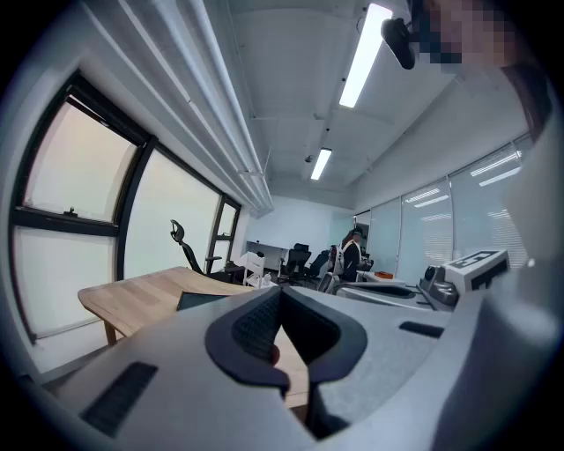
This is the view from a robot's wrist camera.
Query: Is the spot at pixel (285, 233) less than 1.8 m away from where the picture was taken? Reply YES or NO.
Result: NO.
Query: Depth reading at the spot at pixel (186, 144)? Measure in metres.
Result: 0.99 m.
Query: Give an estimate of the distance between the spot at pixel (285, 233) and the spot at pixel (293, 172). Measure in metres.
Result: 2.03 m.
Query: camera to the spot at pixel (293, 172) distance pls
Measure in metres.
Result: 4.16 m.
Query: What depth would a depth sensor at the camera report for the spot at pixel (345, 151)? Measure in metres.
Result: 2.82 m.
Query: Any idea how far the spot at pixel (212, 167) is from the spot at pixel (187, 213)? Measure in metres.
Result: 0.75 m.
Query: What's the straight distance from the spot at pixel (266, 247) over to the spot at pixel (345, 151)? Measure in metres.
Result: 3.45 m.
